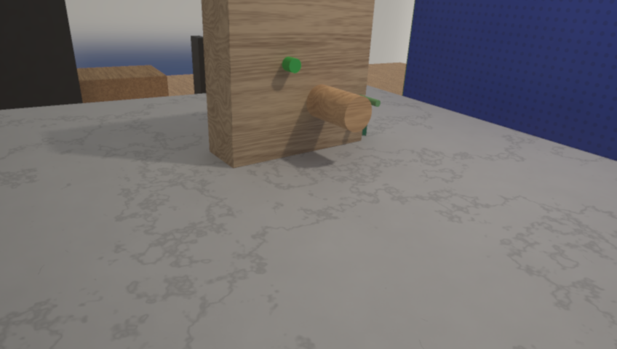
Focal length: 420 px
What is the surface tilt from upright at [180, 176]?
90°.
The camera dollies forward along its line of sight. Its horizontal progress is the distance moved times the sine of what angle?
67°.
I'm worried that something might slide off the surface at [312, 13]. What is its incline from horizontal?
90°.
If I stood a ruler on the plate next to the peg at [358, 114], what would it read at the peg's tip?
2.6 inches.
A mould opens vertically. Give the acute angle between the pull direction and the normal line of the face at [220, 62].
90°.
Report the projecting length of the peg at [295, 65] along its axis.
0.5 inches.
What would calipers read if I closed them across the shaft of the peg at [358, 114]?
1.5 inches.
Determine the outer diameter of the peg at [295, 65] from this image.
0.6 inches.
